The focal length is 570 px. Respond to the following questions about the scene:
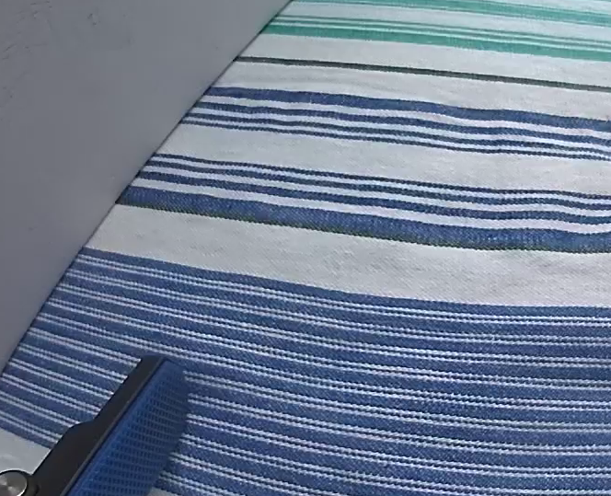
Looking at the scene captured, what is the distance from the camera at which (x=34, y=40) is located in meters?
0.105

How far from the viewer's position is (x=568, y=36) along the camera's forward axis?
6.17 inches

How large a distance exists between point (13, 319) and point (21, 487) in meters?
0.061

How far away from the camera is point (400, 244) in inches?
5.02

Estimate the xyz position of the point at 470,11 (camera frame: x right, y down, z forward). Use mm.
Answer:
(52, -77, 169)

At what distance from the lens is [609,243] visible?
0.117m

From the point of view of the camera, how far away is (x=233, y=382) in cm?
11.8

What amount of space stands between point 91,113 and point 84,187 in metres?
0.019

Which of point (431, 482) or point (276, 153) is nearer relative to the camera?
point (431, 482)

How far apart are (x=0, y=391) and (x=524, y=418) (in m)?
0.121

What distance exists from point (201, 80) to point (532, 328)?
0.376 ft

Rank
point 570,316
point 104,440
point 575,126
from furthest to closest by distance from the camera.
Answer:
point 575,126, point 570,316, point 104,440

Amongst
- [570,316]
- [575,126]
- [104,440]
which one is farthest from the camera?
[575,126]

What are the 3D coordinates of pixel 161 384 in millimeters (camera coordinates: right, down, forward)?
(-29, 26, 107)

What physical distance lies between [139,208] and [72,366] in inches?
1.77

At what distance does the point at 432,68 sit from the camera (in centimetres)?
15.7

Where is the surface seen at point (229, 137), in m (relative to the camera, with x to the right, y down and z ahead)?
(-0.021, -0.030, 0.155)

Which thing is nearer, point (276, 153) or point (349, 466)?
point (349, 466)

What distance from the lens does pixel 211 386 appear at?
4.63 inches

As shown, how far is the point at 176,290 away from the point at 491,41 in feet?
0.383

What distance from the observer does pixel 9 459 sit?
0.116 m

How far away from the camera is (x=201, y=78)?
162mm

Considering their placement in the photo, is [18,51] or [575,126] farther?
[575,126]
